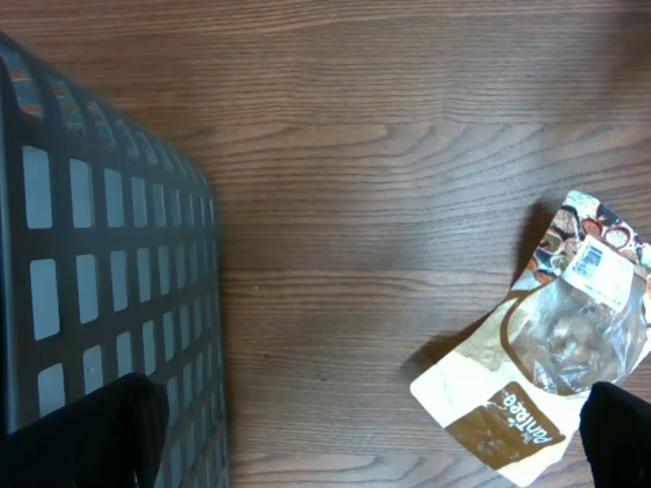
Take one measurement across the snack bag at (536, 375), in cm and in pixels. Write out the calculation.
Physical size ≈ 20.8 cm
Endpoints: (473, 452), (645, 244)
Apparent size = √((645 − 473)² + (452 − 244)²) = 270 px
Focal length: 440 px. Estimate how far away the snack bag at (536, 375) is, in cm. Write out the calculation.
Distance from the camera = focal length × physical size / apparent size = 440 × 20.8 / 270 = 33.9 cm
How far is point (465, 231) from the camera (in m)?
0.371
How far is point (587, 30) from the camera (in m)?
0.359
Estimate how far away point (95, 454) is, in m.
0.076
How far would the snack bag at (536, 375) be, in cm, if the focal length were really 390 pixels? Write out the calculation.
Distance from the camera = focal length × physical size / apparent size = 390 × 20.8 / 270 = 30.0 cm
